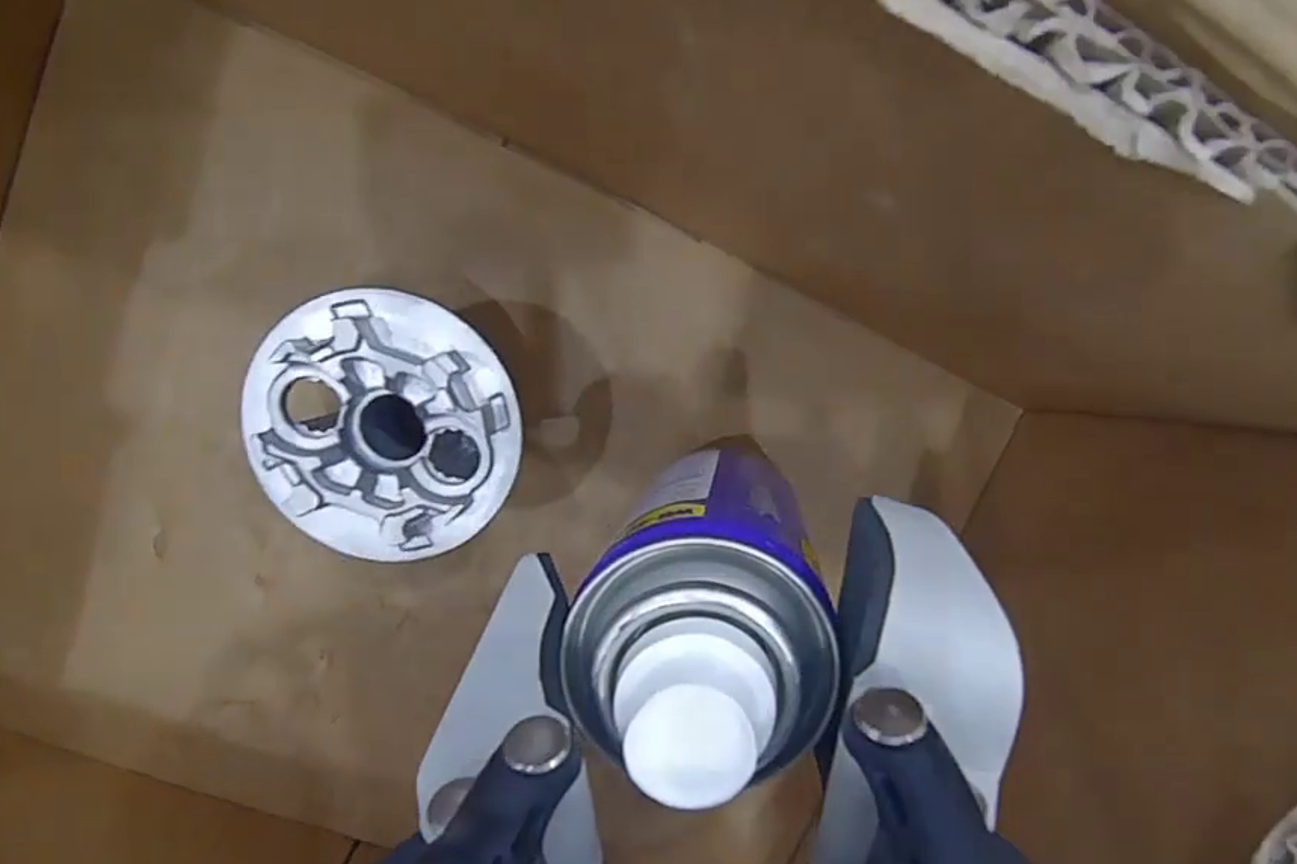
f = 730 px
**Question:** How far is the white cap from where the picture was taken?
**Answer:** about 89 mm

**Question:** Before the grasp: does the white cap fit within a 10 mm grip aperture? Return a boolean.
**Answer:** false

